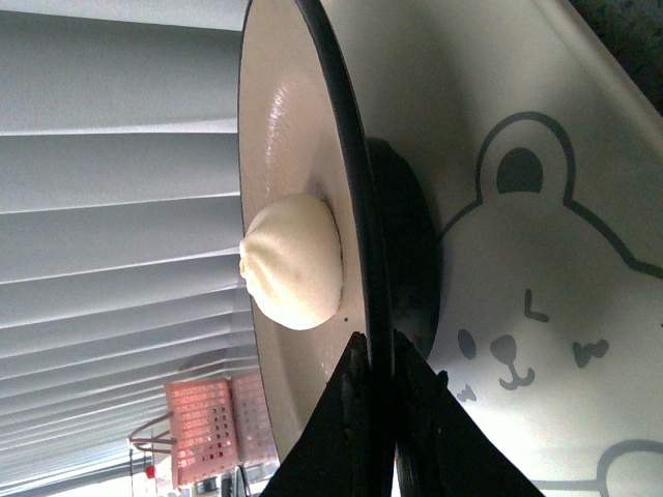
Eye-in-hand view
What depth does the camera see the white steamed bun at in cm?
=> 15.4 centimetres.
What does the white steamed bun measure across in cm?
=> 4.0 centimetres.
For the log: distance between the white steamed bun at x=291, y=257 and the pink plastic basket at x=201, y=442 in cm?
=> 108.4 centimetres.
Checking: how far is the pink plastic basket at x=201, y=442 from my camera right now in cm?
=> 106.5 centimetres.
